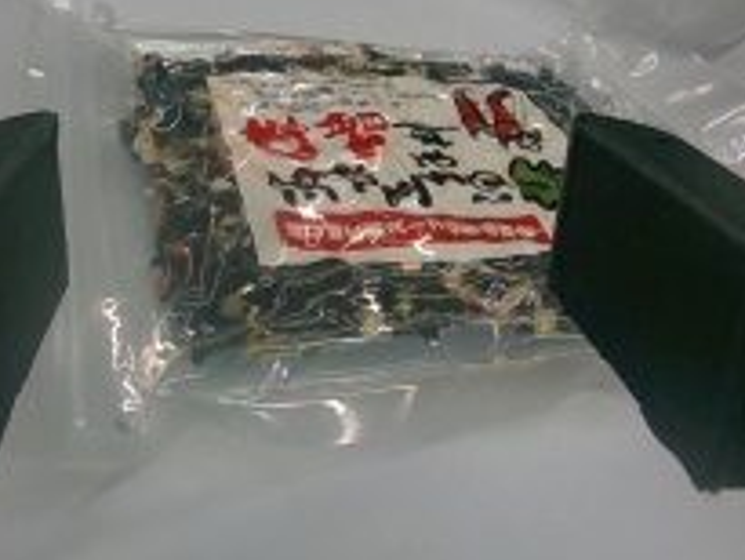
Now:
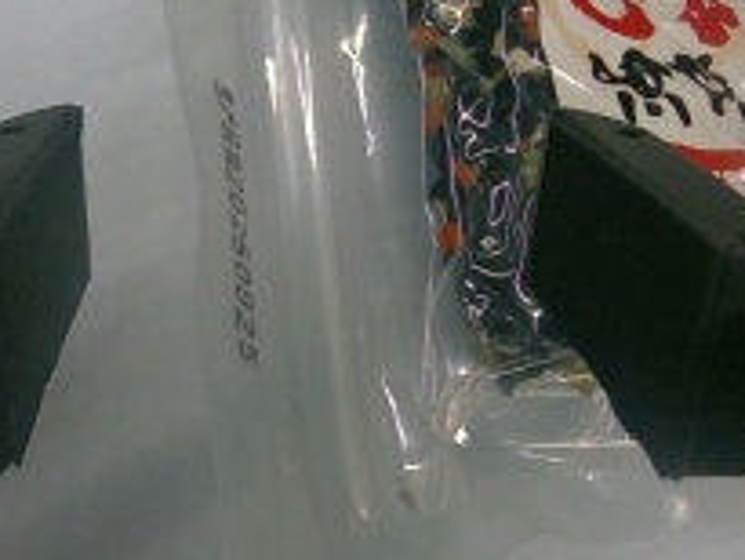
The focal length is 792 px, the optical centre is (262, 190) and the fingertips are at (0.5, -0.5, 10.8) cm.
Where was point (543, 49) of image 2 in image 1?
[234, 176]
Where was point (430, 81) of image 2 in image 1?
[156, 203]
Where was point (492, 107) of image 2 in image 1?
[196, 212]
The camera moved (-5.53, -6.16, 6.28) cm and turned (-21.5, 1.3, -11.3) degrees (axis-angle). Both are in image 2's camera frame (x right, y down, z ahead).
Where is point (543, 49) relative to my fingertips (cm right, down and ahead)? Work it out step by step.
In image 1: (234, 176)
Lens distortion: small
Corrected for the turn = (234, 176) rotated by (21.5, -1.3, 11.3) degrees = (248, -144)
Shift in x = 248 - 543 = -295 px
Pixels from centre = 248 - 262 = -14 px
Depth = (focal length × move right - pixels from centre × move ahead) / shift = (792 × (-5.53) - (-14) × 6.28) / (-295) = (-4379.76 - (-87.92)) / (-295) = -4291.84 / (-295) = 14.5 cm
Right of the camera = (x - centre x) × depth / focal length = (543 - 262) × 14.5 / 792 = 5.1 cm
Down from the camera = (y - centre y) × depth / focal length = (49 - 190) × 14.5 / 792 = -2.6 cm
Offset = (right, down, depth) - fingertips = (5.1, -2.6, 14.5) - (0.5, -0.5, 10.8) = (4.6, -2.1, 3.7) cm
Between the fingers? no
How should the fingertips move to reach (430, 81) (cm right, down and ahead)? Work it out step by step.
In image 1: (156, 203)
Lens distortion: small
Corrected for the turn = (156, 203) rotated by (21.5, -1.3, 11.3) degrees = (160, -131)
Shift in x = 160 - 430 = -270 px
Pixels from centre = 160 - 262 = -102 px
Depth = (focal length × move right - pixels from centre × move ahead) / shift = (792 × (-5.53) - (-102) × 6.28) / (-270) = (-4379.76 - (-640.56)) / (-270) = -3739.2 / (-270) = 13.8 cm
Right of the camera = (x - centre x) × depth / focal length = (430 - 262) × 13.8 / 792 = 2.9 cm
Down from the camera = (y - centre y) × depth / focal length = (81 - 190) × 13.8 / 792 = -1.9 cm
Offset = (right, down, depth) - fingertips = (2.9, -1.9, 13.8) - (0.5, -0.5, 10.8) = (2.4, -1.4, 3.0) cm
Between the fingers? no
